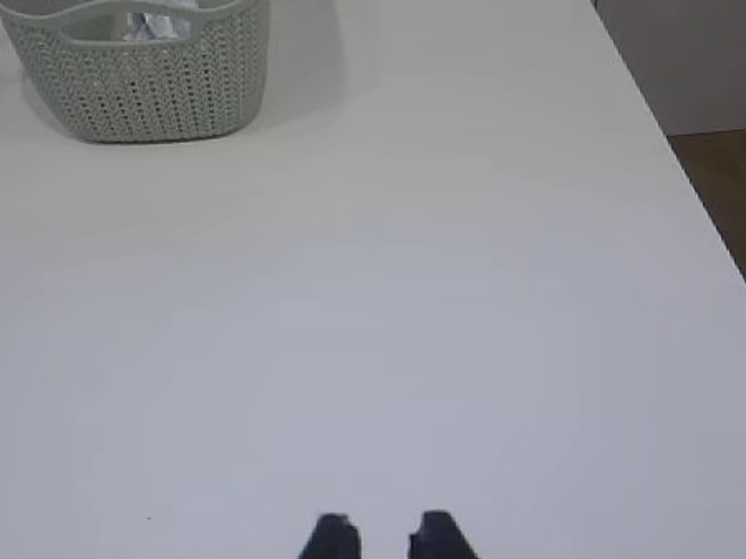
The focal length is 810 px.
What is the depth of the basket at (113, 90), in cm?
45.5
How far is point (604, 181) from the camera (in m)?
0.501
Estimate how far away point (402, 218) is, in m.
0.478
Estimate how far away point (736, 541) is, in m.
0.358
